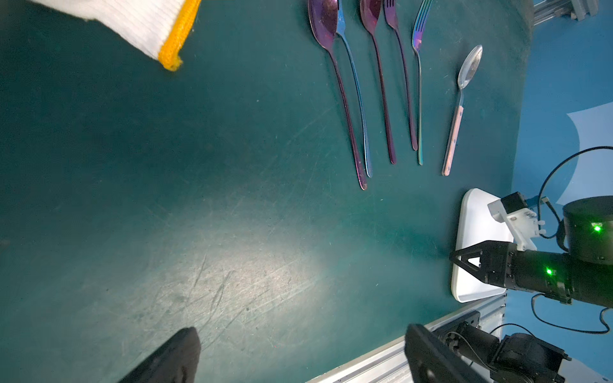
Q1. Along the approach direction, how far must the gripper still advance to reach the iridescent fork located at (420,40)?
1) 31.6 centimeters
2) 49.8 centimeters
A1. 1)

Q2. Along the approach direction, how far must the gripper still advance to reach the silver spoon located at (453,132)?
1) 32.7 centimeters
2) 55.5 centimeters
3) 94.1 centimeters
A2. 1)

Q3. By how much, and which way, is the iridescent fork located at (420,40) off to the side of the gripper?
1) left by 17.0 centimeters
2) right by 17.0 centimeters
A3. 2)

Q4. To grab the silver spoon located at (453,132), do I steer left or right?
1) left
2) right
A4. 2)

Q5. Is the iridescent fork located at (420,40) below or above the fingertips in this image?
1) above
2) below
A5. 1)

